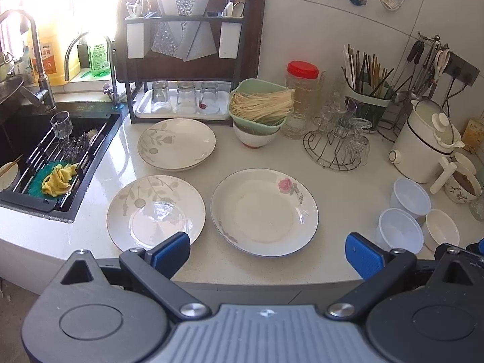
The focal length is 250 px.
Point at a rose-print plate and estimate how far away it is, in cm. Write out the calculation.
Position in the image: (264, 212)
Edges: (216, 188), (312, 236)
Size in the image = sqrt((312 - 216)^2 + (236 - 188)^2) = 107 px
Actual size ≈ 20.0 cm
Distance = focal length * actual size / size in the image = 250 * 20.0 / 107 = 46.7 cm
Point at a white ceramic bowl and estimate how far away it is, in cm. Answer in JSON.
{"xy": [409, 196], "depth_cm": 59.7}
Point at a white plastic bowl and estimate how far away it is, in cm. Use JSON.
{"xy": [398, 230], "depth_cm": 50.4}
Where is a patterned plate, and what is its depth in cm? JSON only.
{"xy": [174, 143], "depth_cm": 57.6}
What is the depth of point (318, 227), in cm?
49.6
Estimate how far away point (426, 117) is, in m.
0.59
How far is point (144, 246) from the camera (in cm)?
38.3
